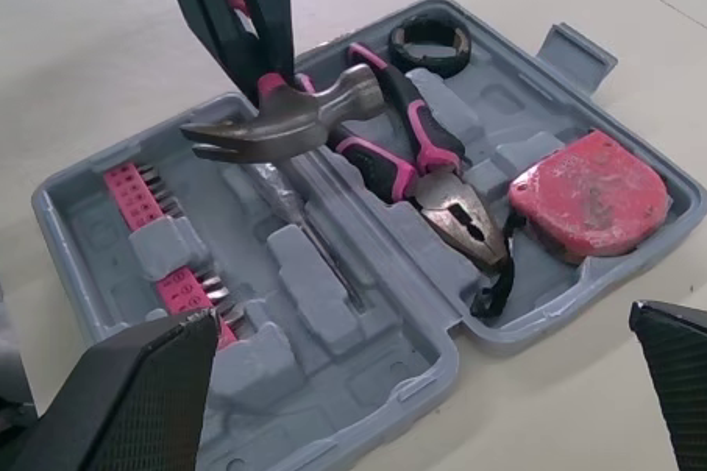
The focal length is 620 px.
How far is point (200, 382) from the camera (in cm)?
9.4
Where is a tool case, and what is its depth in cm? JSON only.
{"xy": [322, 381], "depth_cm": 23.9}
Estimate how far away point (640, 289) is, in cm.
26.0
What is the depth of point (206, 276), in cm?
26.7
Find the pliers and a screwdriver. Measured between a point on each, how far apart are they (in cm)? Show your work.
Pliers: pixel (425, 180), depth ≈ 28.0 cm
Screwdriver: pixel (269, 180), depth ≈ 29.2 cm
Gap in the image plane ≈ 7.3 cm
Depth gap = 29.2 - 28.0 = 1.2 cm
Total distance = sqrt(gap in the image plane^2 + depth gap^2) = sqrt(7.3^2 + 1.2^2) = 7.4 cm
